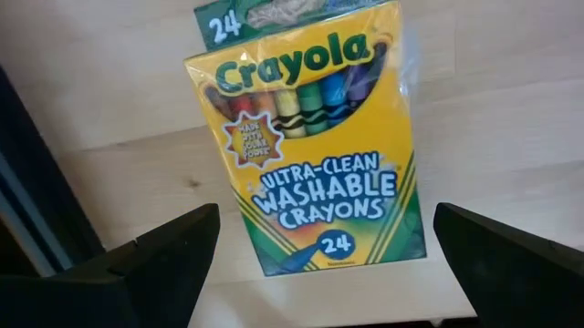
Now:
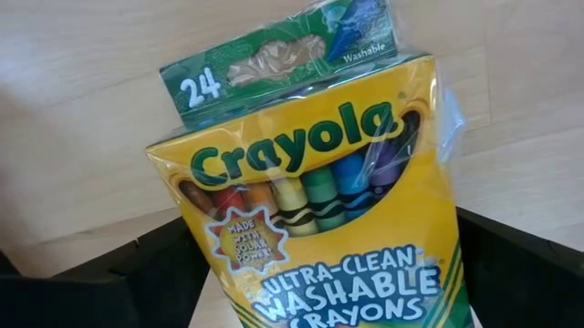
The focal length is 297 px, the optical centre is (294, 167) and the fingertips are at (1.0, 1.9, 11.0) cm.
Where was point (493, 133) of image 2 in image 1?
[457, 84]
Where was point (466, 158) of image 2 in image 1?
[433, 103]
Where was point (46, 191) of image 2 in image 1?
[92, 105]
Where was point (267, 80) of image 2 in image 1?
[277, 23]
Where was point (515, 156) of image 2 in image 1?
[473, 105]
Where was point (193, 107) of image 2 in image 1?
[218, 42]
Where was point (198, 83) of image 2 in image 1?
[223, 22]
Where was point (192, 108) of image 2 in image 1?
[216, 43]
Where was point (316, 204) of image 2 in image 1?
[306, 112]
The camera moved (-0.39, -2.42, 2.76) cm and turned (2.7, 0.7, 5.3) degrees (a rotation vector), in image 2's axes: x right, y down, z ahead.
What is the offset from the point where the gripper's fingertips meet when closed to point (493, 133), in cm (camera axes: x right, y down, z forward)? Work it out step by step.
Same point in image 1: (457, 84)
Lens distortion: small
With the camera's turn undone = (457, 84) rotated by (-2.7, -0.7, -5.3) degrees = (443, 85)
Parallax in x = 443 − 493 = -50 px
Pixels from centre = 443 − 294 = 149 px
Depth = (focal length × move right − pixels from centre × move ahead) / parallax = (297 × (-0.39) − 149 × 2.76) / (-50) = (-115.83 − 411.24) / (-50) = -527.07 / (-50) = 10.5 cm
Right of the camera = (x − centre x) × depth / focal length = (493 − 294) × 10.5 / 297 = 7.0 cm
Down from the camera = (y − centre y) × depth / focal length = (133 − 167) × 10.5 / 297 = -1.2 cm
From the fingertips = (right, down, depth) − fingertips = (7.0, -1.2, 10.5) − (1.0, 1.9, 11.0) = (6.0, -3.1, -0.5) cm
Would the fingertips close on that exact spot? no
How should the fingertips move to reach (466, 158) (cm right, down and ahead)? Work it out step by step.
Same point in image 1: (433, 103)
Lens distortion: small
With the camera's turn undone = (433, 103) rotated by (-2.7, -0.7, -5.3) degrees = (422, 106)
Parallax in y = 106 − 158 = -52 px
Pixels from centre = 106 − 167 = -61 px
Depth = (focal length × move down − pixels from centre × move ahead) / parallax = (297 × (-2.42) − (-61) × 2.76) / (-52) = (-718.74 − (-168.36)) / (-52) = -550.38 / (-52) = 10.6 cm
Right of the camera = (x − centre x) × depth / focal length = (466 − 294) × 10.6 / 297 = 6.1 cm
Down from the camera = (y − centre y) × depth / focal length = (158 − 167) × 10.6 / 297 = -0.3 cm
From the fingertips = (right, down, depth) − fingertips = (6.1, -0.3, 10.6) − (1.0, 1.9, 11.0) = (5.1, -2.2, -0.4) cm
Would the fingertips close on that exact spot? no
